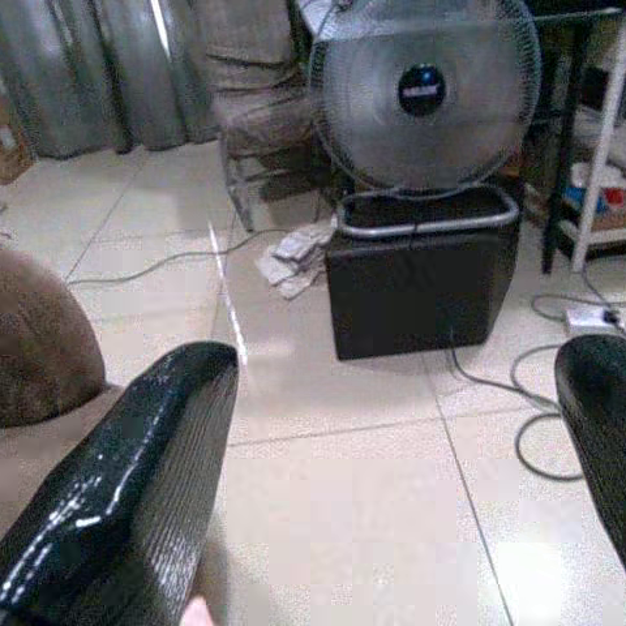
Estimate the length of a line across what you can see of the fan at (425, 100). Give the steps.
True size ≈ 42.8 cm
Endpoints: (316, 120), (539, 80)
Apparent size = sqrt((539 - 316)^2 + (120 - 80)^2) = 227 px
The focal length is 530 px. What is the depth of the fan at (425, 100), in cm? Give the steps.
Distance = focal length * true size / apparent size = 530 * 42.8 / 227 = 99.9 cm
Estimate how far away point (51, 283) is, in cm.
68.9
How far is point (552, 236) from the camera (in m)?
1.436
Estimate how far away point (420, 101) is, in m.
0.980
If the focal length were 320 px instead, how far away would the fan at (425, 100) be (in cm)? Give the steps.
Distance = focal length * true size / apparent size = 320 * 42.8 / 227 = 60.3 cm
